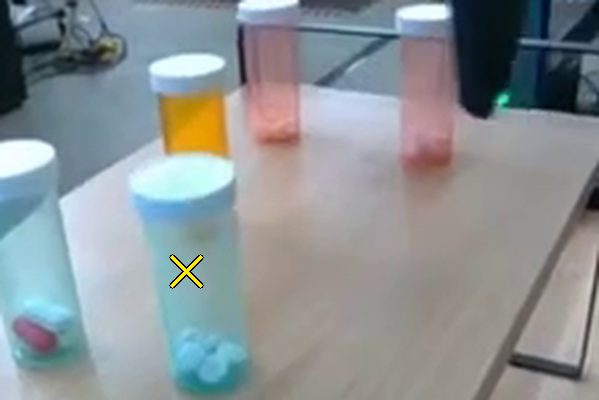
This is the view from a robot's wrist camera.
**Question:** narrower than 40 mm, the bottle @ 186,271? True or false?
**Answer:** True.

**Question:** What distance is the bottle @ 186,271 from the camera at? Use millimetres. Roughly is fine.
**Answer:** ~222 mm.

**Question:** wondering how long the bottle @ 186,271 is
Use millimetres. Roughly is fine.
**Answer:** ~65 mm.

